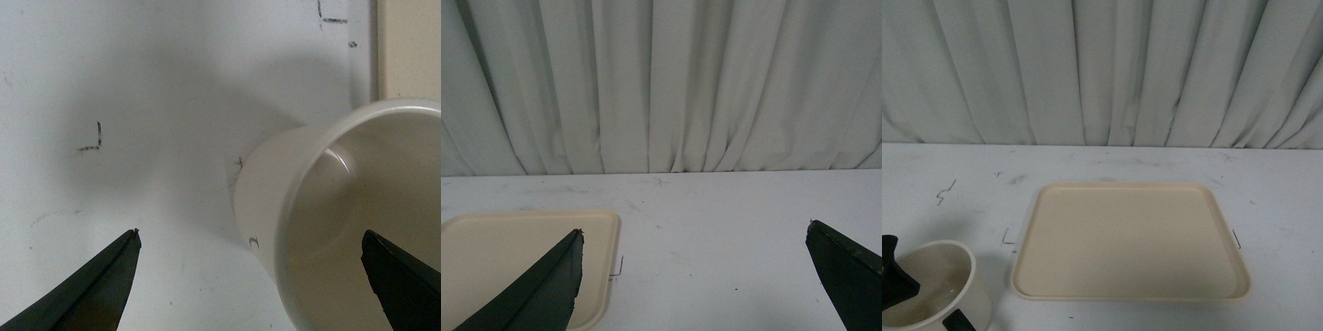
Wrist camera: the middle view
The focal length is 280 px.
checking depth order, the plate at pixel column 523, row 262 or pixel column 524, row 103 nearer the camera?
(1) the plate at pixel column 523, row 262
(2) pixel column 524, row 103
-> 1
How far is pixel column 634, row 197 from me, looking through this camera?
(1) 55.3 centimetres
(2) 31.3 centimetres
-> 1
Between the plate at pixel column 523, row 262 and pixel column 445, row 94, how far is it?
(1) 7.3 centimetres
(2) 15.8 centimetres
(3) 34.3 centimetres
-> 3
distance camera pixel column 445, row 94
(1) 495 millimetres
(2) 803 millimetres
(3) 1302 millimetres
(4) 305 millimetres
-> 1
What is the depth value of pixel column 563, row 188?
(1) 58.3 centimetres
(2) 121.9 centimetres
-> 1
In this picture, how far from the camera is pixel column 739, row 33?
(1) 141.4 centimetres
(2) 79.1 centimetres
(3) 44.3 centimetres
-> 3
